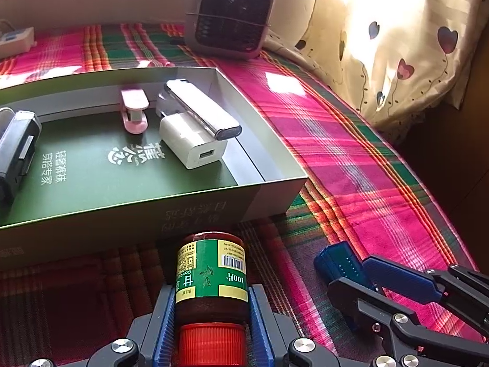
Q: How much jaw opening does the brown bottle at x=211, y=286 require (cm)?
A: 3 centimetres
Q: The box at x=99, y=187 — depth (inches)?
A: 6 inches
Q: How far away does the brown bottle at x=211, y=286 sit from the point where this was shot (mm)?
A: 105 millimetres
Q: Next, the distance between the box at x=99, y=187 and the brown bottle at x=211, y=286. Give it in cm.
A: 10 centimetres
